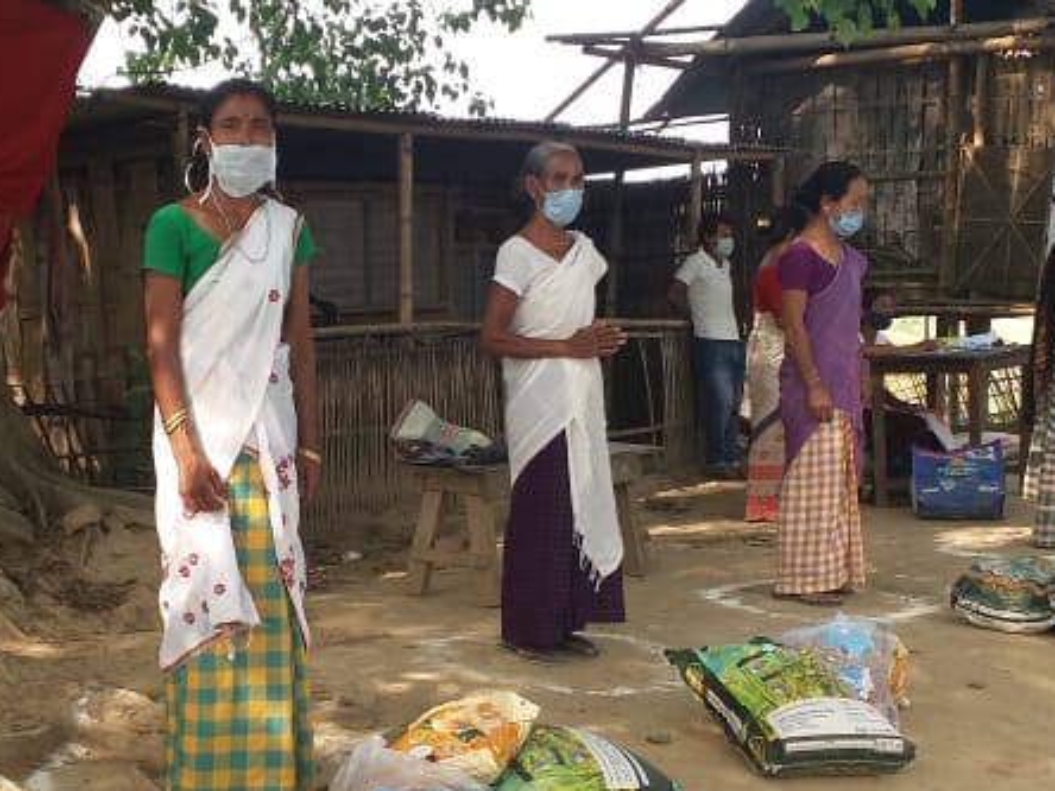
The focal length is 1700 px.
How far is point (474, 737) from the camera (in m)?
3.984
